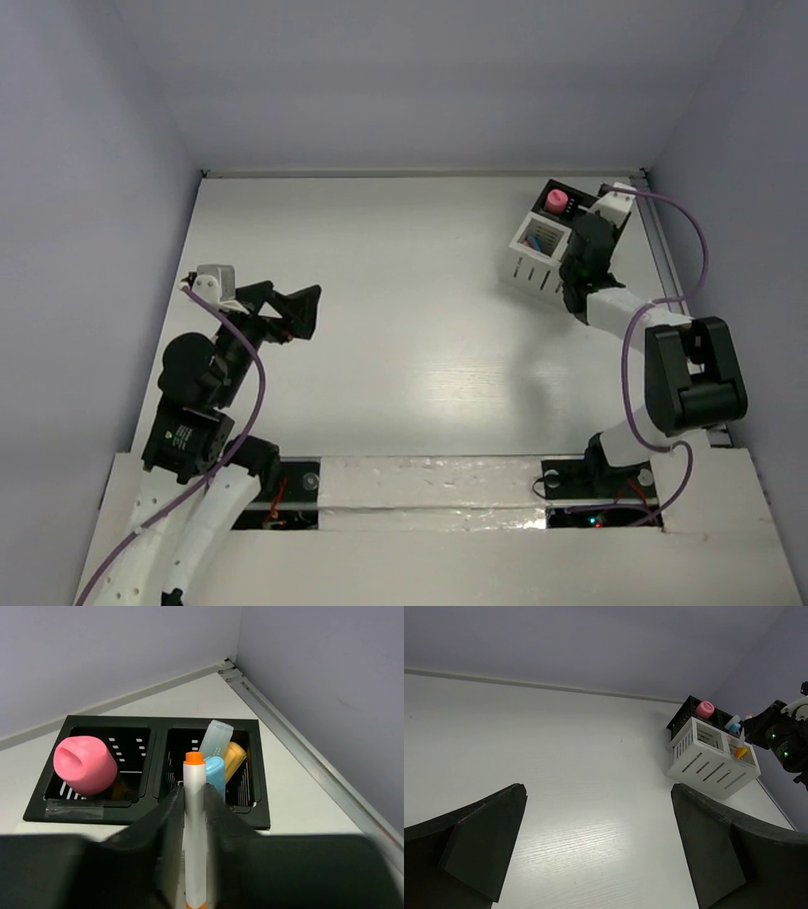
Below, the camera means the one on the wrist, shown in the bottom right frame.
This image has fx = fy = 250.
> Give the depth of the point at x=583, y=629 relative to the camera. Roughly is fine. Spell it out.
Sixty-four centimetres.
> Estimate depth: the organizer near x=712, y=757. Roughly is fine. Spell it out.
Fifty-eight centimetres.
> Taking 200 centimetres as the threshold, is the point at x=677, y=652 beyond it from the camera? Answer yes or no.
No.
